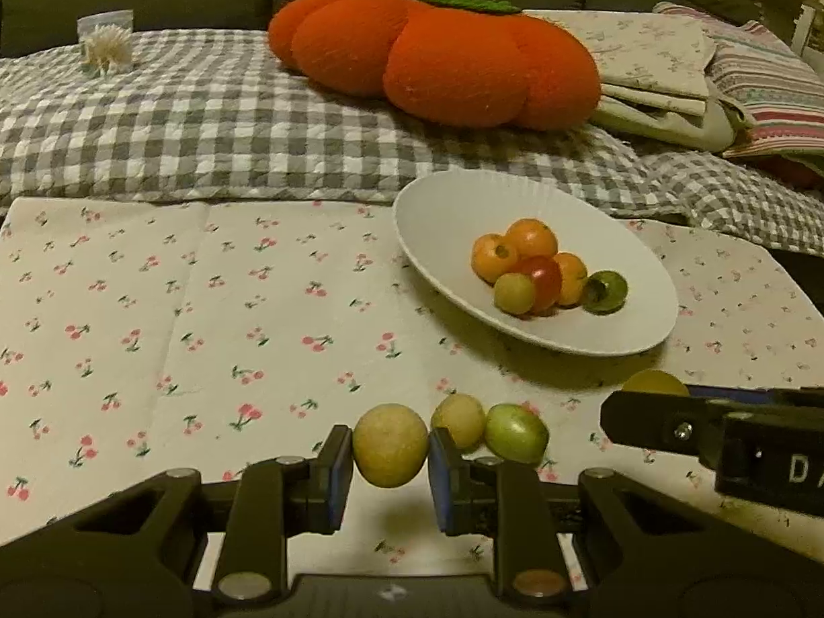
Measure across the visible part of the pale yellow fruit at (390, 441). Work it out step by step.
Physical span ≈ 2.5 cm
Opposite edges: (390, 404), (390, 487)
Span in pixels = 487 − 404 = 83 px
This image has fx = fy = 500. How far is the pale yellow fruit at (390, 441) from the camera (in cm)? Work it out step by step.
Depth = focal length × physical span ÷ span in pixels = 500 × 2.5 ÷ 83 = 15.1 cm
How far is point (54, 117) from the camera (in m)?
0.355
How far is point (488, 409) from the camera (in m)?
0.263
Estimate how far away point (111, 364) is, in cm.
24.9
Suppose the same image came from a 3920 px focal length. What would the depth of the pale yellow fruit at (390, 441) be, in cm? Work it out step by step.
Depth = focal length × physical span ÷ span in pixels = 3920 × 2.5 ÷ 83 = 118.1 cm
